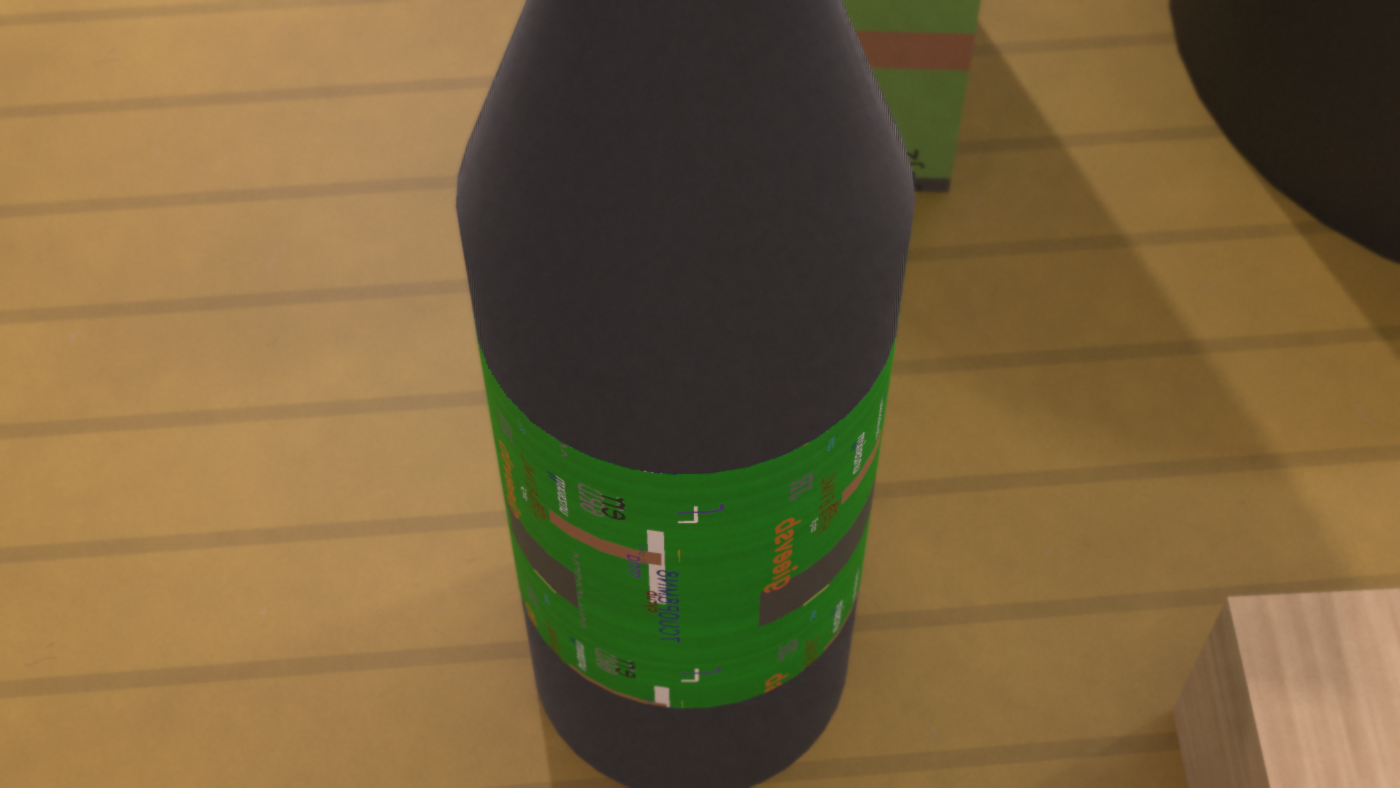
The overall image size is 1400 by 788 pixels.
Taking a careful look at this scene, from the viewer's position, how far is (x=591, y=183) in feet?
0.744

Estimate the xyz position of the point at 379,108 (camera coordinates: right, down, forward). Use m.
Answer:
(-0.073, -0.065, 0.446)

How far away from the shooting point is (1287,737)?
0.314 meters

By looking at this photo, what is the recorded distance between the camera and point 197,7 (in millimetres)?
463

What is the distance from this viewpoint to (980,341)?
1.349ft

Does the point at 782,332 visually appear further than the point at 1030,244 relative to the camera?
No

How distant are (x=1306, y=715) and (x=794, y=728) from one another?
8.7 centimetres

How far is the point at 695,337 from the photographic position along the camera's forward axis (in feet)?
0.777

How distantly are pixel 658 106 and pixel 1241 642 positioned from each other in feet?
0.520

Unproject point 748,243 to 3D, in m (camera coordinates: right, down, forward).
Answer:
(0.006, -0.018, 0.230)

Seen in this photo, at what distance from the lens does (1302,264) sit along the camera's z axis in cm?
42.2

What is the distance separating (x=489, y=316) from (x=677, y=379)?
29 millimetres

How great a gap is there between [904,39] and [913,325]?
60 millimetres

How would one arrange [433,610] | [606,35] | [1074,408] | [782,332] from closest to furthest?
[606,35] → [782,332] → [433,610] → [1074,408]

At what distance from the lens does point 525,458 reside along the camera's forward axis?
0.907ft

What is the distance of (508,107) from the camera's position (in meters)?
0.234

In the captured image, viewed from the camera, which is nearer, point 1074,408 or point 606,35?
point 606,35

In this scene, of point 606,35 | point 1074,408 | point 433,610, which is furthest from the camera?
point 1074,408

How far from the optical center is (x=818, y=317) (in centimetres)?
24.1

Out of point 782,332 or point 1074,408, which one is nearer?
point 782,332

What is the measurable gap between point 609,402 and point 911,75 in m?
0.175

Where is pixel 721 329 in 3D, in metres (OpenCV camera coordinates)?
(0.003, -0.008, 0.237)

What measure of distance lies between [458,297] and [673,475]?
16.7 cm
